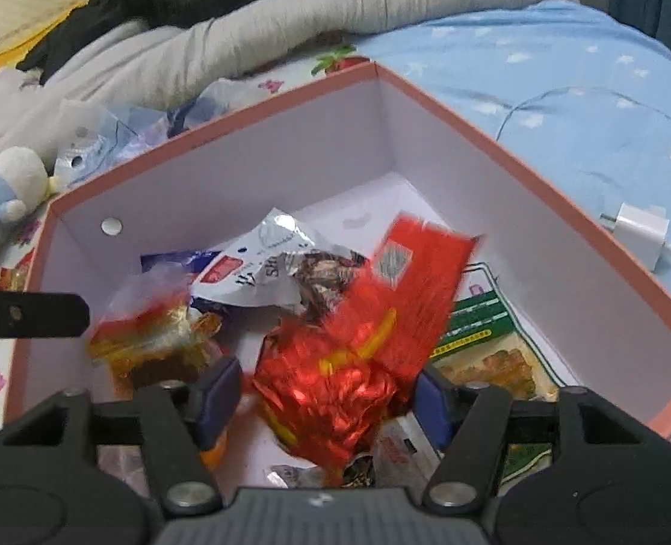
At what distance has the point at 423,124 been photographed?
311 mm

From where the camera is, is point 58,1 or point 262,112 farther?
point 58,1

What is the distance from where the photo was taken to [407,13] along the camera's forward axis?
2.060 feet

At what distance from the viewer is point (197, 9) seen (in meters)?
0.675

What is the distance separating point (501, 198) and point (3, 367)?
47.4 centimetres

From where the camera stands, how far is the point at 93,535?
0.044m

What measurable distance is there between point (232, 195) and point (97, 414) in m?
0.315

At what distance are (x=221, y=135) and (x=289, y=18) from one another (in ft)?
1.271

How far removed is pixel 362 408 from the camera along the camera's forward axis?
12.4 centimetres

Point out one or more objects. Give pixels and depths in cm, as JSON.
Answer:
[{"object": "red foil packet", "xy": [352, 363], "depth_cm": 13.5}, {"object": "pink box", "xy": [556, 224], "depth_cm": 20.3}]

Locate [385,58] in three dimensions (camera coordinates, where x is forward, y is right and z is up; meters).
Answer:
(0.584, 0.073, 0.305)

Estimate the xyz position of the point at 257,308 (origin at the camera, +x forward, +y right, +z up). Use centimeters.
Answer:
(33.8, -6.0, -2.7)

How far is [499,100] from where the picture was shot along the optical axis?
1.526ft

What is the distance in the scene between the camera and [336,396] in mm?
128

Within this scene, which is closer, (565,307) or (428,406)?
(428,406)

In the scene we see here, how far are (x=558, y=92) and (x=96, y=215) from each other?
514 millimetres

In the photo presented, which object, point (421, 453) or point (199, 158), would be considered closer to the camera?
point (421, 453)

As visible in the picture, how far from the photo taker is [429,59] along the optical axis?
561 mm
